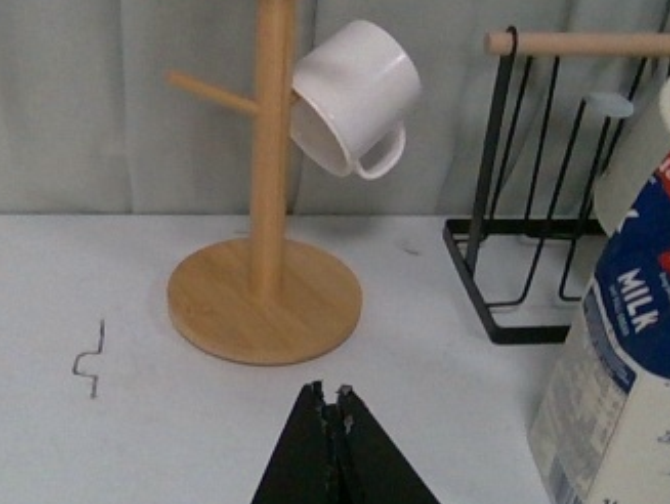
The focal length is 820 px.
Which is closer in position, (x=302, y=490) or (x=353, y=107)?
(x=302, y=490)

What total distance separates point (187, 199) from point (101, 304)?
0.121 metres

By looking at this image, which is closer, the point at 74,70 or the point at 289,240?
the point at 74,70

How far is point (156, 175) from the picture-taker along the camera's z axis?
0.592 m

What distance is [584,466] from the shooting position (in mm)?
392

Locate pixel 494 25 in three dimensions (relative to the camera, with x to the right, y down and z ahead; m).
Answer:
(0.105, -0.152, 0.557)

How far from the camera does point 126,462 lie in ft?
1.390

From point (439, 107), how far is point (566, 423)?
0.254 m

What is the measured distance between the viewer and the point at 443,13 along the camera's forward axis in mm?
535

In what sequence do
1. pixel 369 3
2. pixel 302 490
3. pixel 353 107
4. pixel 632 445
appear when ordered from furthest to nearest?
pixel 369 3 > pixel 353 107 > pixel 632 445 > pixel 302 490

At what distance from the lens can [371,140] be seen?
0.486 metres

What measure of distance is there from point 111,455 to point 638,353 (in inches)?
10.25

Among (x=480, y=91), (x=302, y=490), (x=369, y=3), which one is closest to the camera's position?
(x=302, y=490)

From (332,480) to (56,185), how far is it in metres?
0.555

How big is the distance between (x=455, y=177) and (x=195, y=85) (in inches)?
10.48

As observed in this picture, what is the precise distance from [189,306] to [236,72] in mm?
158

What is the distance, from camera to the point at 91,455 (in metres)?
0.424

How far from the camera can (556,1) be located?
554 millimetres

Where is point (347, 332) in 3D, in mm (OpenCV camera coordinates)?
(6, 49, 512)

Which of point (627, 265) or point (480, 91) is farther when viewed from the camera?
point (480, 91)

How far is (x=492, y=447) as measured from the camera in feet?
1.513

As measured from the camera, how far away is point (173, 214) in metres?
0.625

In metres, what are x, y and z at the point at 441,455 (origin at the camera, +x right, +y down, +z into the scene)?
(0.055, 0.108, 0.451)
